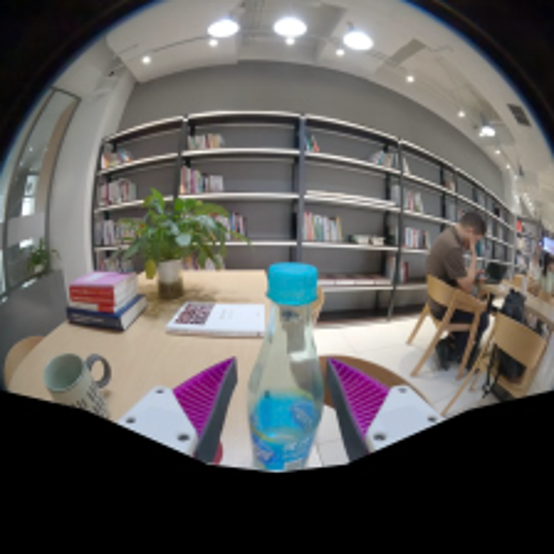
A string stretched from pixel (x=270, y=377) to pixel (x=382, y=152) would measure 247.3 cm.
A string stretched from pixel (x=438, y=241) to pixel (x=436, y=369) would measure 98.7 cm.
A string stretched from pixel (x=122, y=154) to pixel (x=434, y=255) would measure 292.9 cm.
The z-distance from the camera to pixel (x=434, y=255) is 118.4 cm.
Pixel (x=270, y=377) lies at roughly 12.9 cm from the camera.
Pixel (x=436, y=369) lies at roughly 121.7 cm from the camera.
